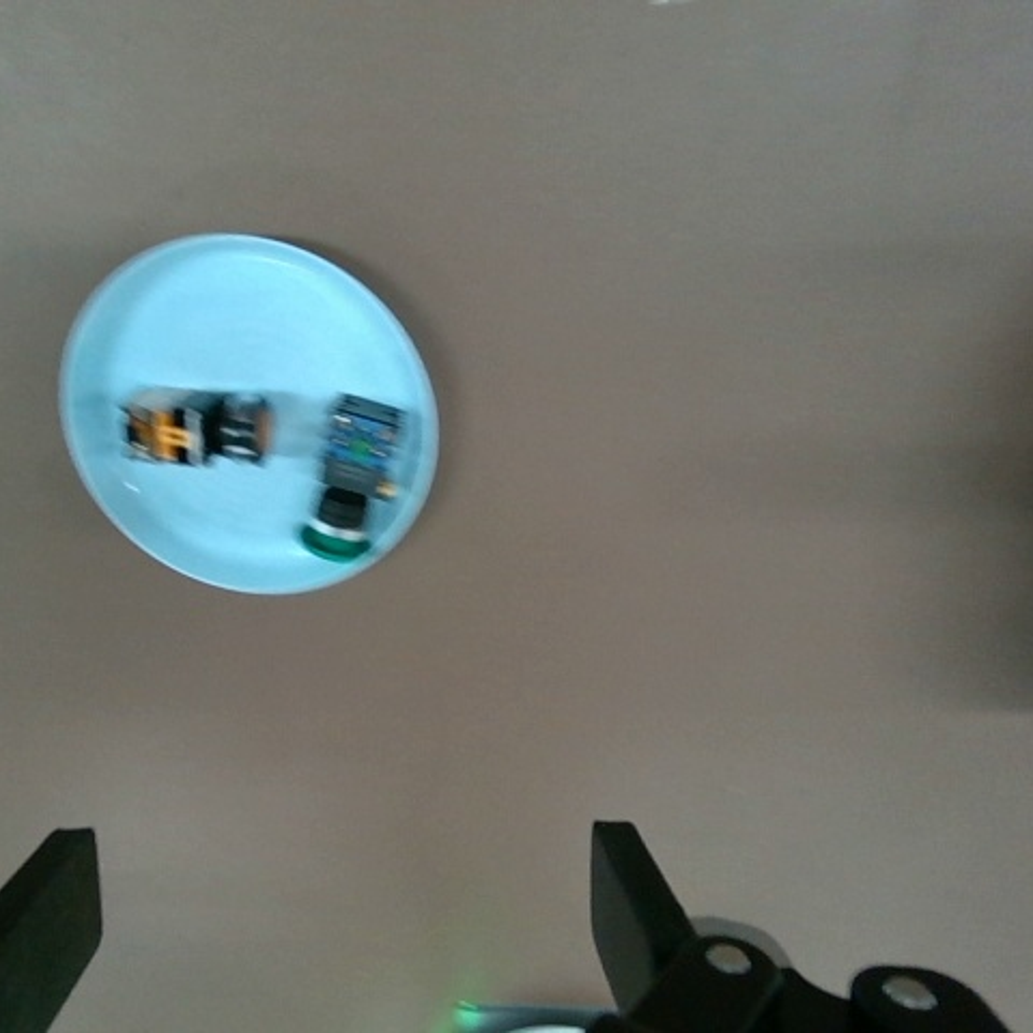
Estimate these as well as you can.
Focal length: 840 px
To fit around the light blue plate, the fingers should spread 18.7 centimeters.
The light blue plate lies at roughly 40.2 centimeters from the camera.
